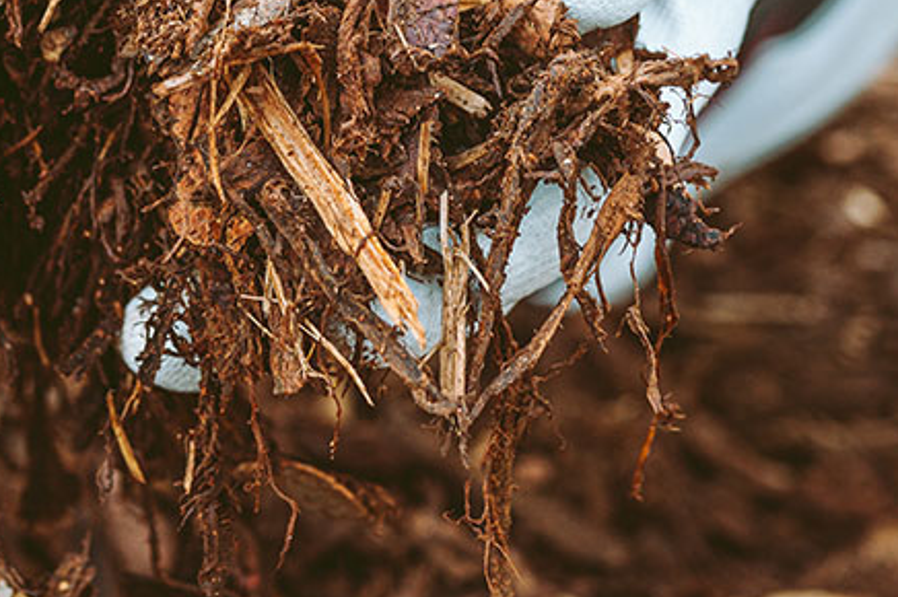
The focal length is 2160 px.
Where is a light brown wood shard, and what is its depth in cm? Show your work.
Location: (332, 202)
Edge pixels: (252, 81), (425, 346)
Apparent span = sqrt((425 - 252)^2 + (346 - 81)^2) = 316 px
Real span: about 6.8 cm
Depth = focal length * real span / apparent span = 2160 * 6.8 / 316 = 46.5 cm
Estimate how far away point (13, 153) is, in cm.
51.2
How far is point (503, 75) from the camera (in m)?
0.480
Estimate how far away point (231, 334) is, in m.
0.473
